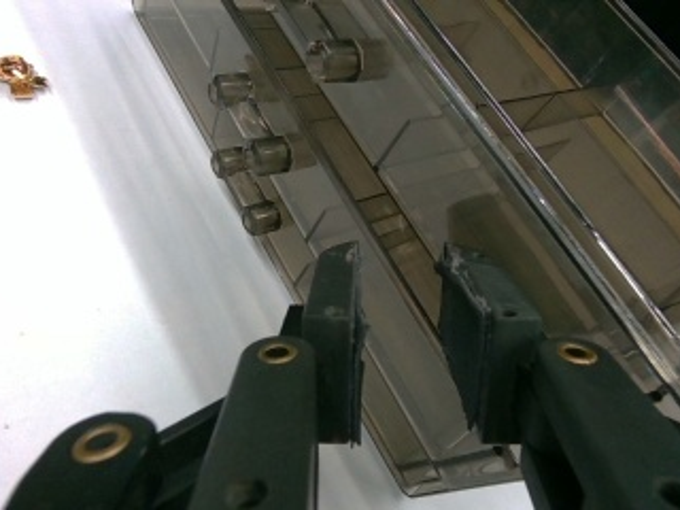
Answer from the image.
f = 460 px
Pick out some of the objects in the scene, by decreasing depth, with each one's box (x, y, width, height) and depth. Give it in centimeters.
1. gold metal ring: [257, 342, 41, 24]; 8.1 cm
2. gold metal ring: [557, 342, 42, 24]; 7.8 cm
3. gold metal ring: [70, 423, 62, 40]; 6.7 cm

